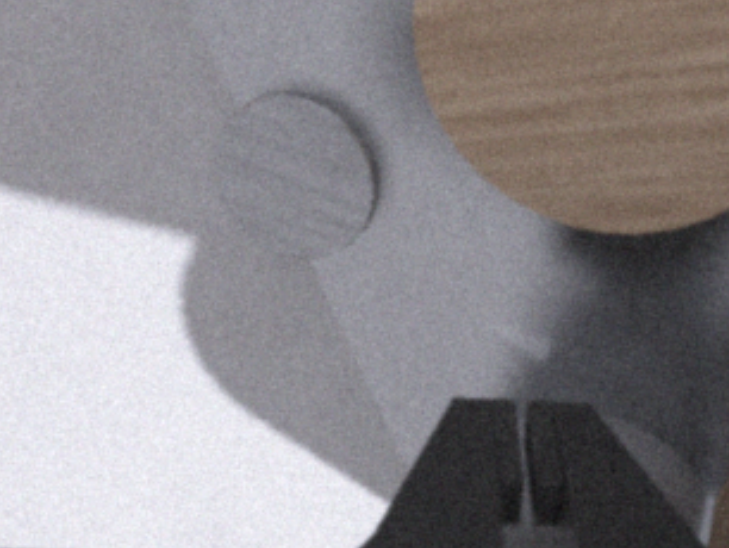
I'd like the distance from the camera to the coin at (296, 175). 12.9 cm.
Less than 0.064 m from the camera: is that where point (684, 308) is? No.
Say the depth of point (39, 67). 13.9 cm.
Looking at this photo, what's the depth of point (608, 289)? 12.5 cm.
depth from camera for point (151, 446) 15.9 cm.
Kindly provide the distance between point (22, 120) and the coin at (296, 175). 3.6 cm.
